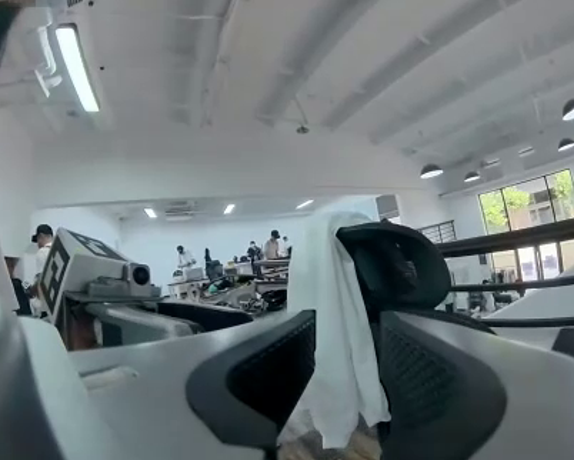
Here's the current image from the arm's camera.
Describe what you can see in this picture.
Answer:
A wide indoor workspace with a white cloth draped beside a black chair-like backrest, a white box with black square markings on the left, and people near cluttered tables in the background.
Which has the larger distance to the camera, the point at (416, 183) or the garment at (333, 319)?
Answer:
the point at (416, 183)
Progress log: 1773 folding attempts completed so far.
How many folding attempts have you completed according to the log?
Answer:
1773 folding attempts
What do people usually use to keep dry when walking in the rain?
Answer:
An umbrella or a raincoat
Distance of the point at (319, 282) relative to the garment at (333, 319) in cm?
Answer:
about 6 cm
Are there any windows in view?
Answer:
Yes, there are windows on the right side with greenery visible outside.
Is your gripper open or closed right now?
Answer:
It's open.
